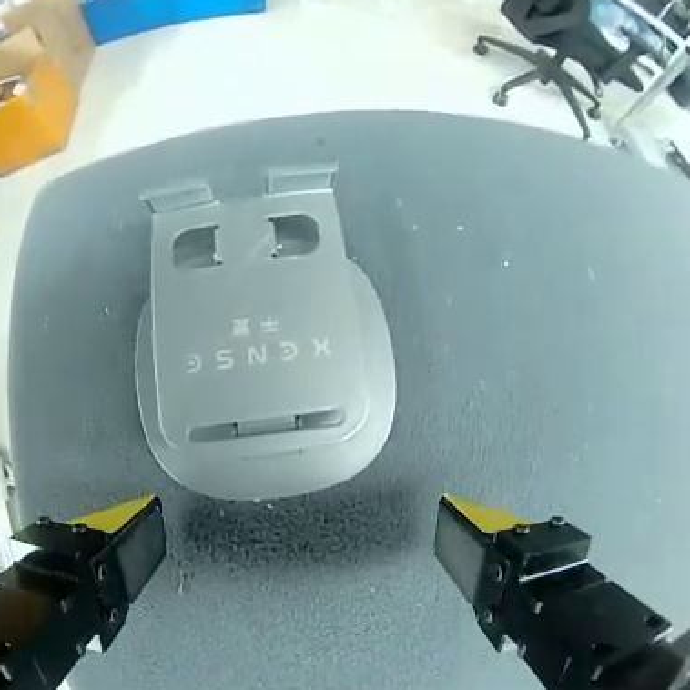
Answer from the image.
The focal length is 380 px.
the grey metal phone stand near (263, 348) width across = 8.8 cm
